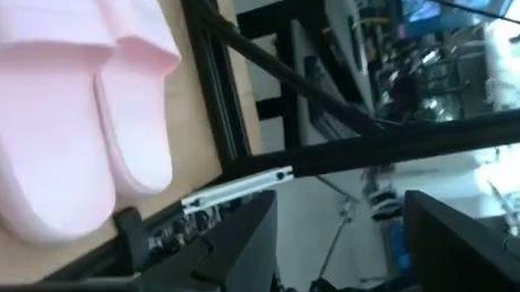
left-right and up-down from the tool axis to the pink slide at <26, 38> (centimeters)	left 18.1, up 4.1
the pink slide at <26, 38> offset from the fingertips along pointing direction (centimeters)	13.1
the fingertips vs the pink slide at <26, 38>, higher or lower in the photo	lower
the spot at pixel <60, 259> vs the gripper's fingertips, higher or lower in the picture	lower
